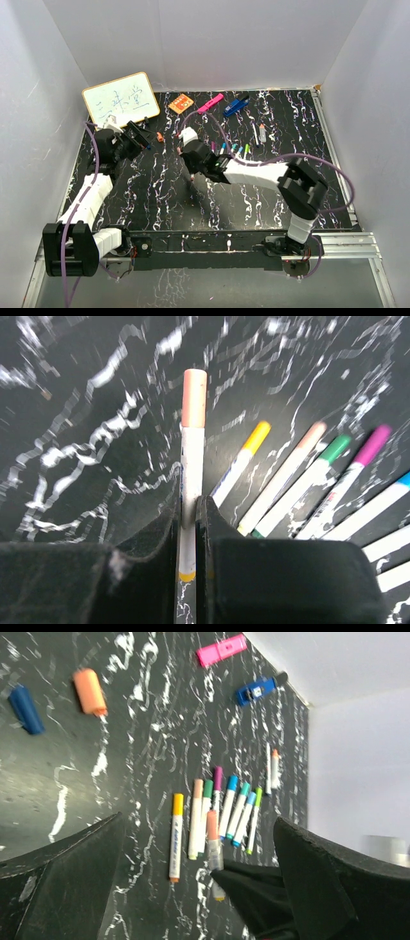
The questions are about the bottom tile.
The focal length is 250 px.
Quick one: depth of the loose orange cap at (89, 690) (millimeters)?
253 mm.

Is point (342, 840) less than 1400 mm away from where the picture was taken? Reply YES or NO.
YES.

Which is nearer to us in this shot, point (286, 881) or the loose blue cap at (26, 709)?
Point (286, 881).

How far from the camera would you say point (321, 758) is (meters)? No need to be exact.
0.85 m.

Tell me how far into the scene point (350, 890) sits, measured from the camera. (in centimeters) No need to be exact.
7 cm.

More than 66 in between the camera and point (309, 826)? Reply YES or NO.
NO.

